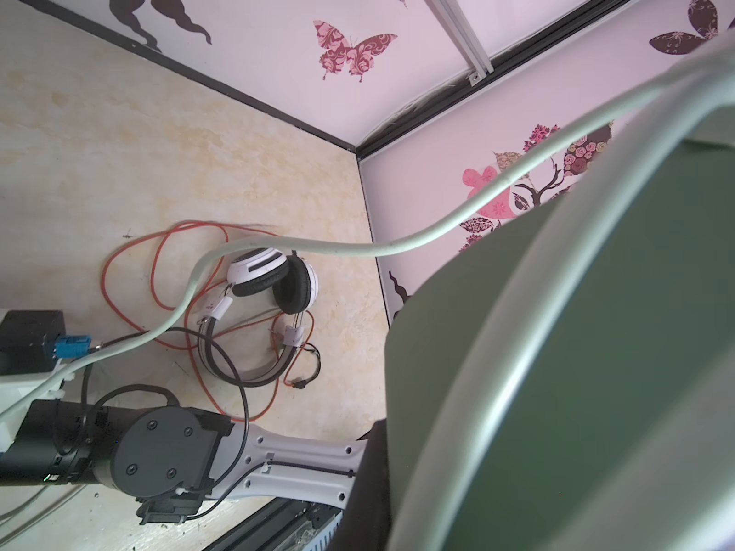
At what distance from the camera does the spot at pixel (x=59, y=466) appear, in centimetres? 27.2
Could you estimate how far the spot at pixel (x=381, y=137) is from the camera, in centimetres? 93.1
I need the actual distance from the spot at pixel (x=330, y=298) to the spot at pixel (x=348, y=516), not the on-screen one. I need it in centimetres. 67.0
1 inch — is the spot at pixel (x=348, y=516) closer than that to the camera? No
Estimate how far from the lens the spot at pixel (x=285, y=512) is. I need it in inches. 21.4
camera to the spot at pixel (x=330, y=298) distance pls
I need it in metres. 0.729
